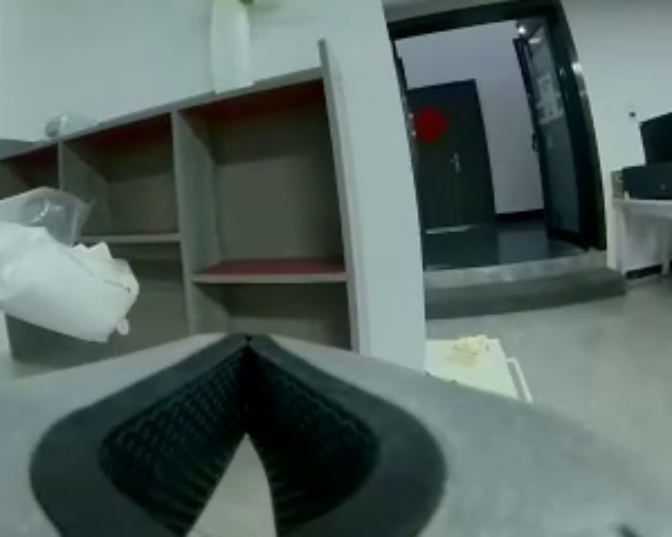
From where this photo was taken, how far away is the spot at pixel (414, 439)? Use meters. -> 0.069
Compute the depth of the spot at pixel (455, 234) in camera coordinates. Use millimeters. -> 3963
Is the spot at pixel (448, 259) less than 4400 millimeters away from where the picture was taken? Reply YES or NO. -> YES
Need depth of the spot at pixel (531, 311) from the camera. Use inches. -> 104.8
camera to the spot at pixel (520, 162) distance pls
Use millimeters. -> 3621
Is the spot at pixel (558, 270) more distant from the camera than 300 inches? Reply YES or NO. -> NO
